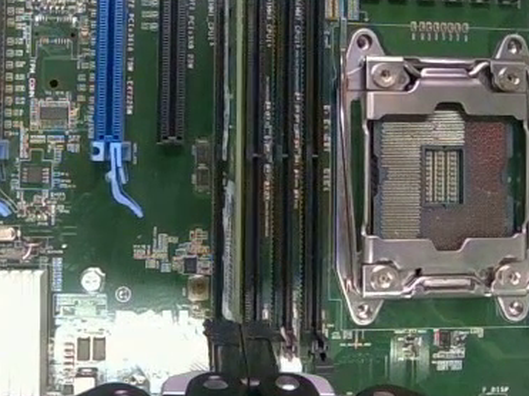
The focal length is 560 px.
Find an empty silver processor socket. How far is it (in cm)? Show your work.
Location: (449, 160)
Opposite edges: (446, 59), (449, 295)
Size in the image = √((449 − 446)² + (295 − 59)²) = 236 px
Real size ≈ 8.4 cm
Distance = focal length × real size ÷ size in the image = 560 × 8.4 ÷ 236 = 19.9 cm
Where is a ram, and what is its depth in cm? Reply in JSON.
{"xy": [240, 140], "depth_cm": 18.7}
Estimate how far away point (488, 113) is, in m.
0.196
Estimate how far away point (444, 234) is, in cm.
19.8
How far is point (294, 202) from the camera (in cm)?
19.6
